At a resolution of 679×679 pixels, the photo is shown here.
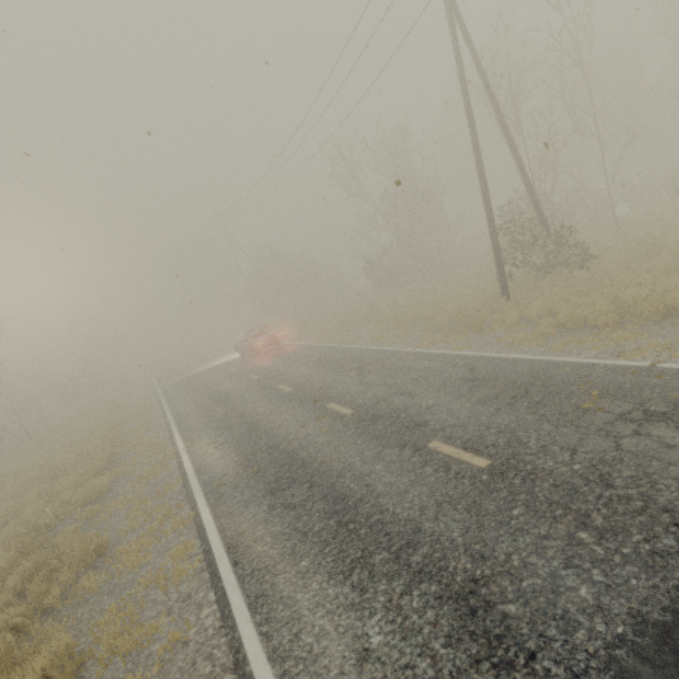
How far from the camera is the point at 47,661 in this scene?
605 centimetres

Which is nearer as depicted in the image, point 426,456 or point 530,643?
point 530,643

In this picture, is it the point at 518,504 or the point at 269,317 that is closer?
the point at 518,504

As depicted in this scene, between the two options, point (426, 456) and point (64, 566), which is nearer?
point (426, 456)

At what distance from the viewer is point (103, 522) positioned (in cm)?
1178

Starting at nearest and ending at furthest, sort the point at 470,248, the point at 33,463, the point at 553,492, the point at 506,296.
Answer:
the point at 553,492, the point at 506,296, the point at 33,463, the point at 470,248

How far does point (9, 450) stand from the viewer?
27.7 metres

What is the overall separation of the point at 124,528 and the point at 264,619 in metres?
6.32

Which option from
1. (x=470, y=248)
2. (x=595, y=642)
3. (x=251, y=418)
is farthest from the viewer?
(x=470, y=248)

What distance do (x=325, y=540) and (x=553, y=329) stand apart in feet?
25.9

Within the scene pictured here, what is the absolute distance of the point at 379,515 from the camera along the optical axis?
6.56m

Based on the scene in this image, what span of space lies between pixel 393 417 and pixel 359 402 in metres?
1.98

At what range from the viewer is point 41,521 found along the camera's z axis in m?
13.4

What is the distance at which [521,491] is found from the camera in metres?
5.68

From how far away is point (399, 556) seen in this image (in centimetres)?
556

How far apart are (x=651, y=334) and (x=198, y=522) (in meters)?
9.64

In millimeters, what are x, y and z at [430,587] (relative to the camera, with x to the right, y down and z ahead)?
(957, 2568, 4856)

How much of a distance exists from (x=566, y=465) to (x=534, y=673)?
2828 mm

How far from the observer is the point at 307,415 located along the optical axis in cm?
1244

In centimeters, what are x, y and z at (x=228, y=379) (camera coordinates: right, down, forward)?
(-504, 190, 2315)

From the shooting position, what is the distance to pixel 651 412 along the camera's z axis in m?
6.17
